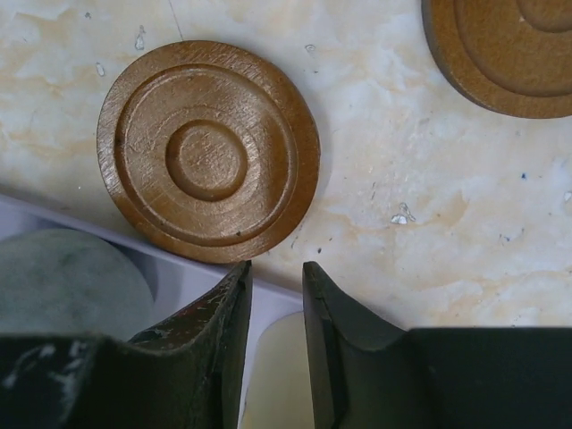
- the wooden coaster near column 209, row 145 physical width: 4.3 inches
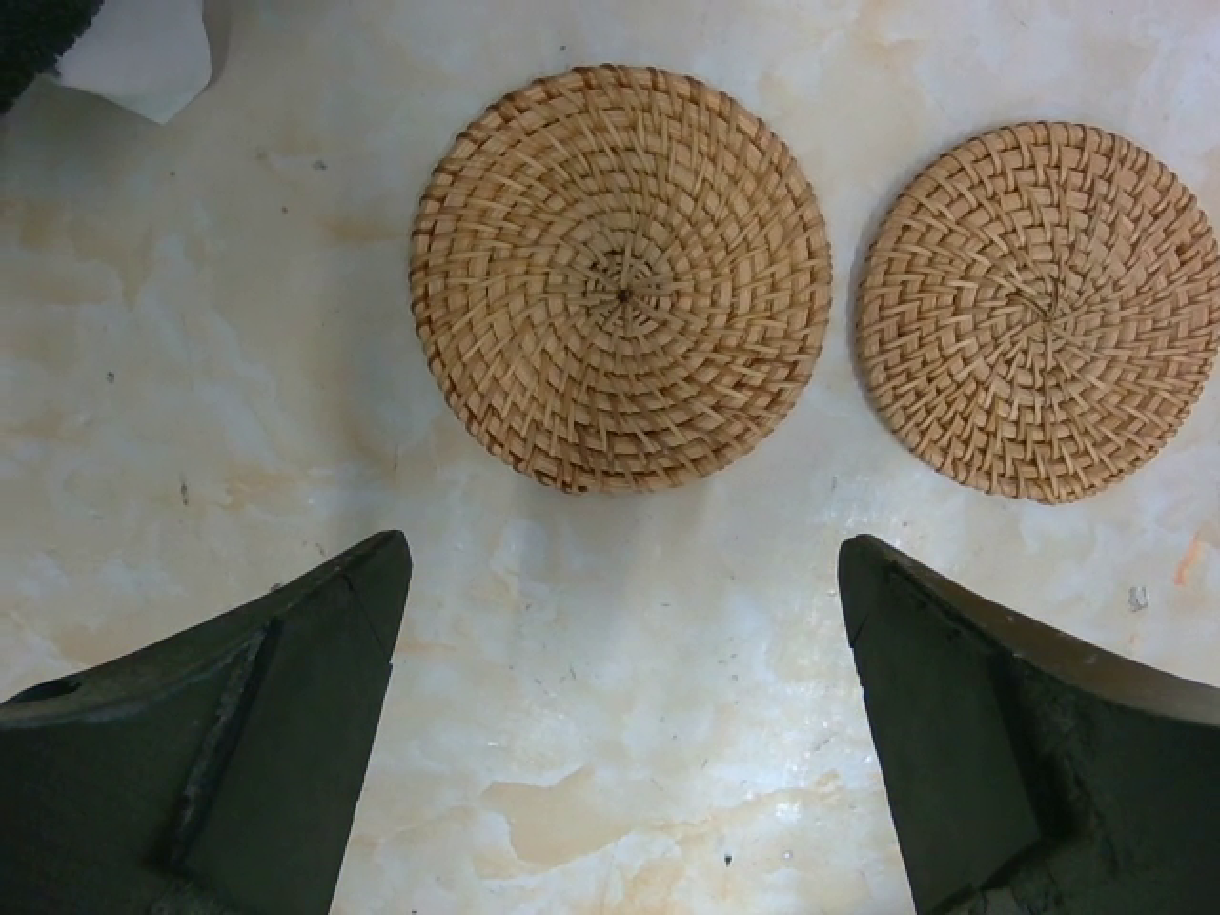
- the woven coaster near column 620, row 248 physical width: 4.2 inches
